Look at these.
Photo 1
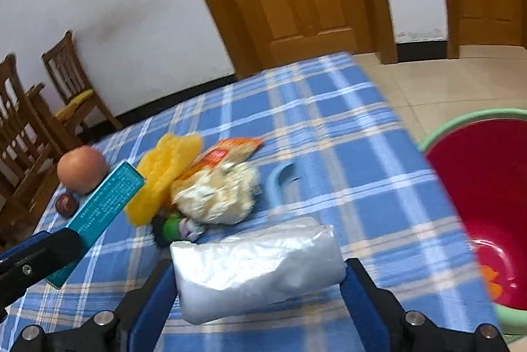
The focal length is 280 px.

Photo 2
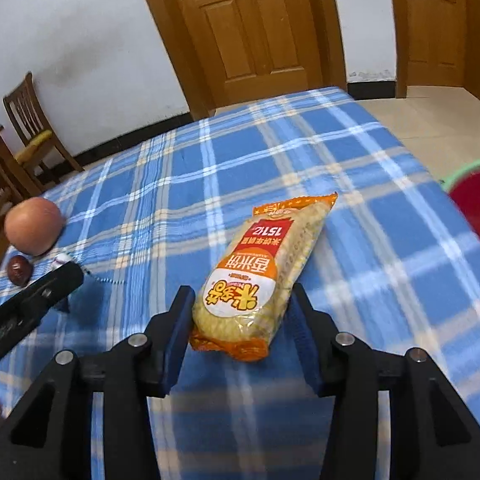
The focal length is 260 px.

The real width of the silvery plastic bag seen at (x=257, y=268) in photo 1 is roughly 3.2 cm.
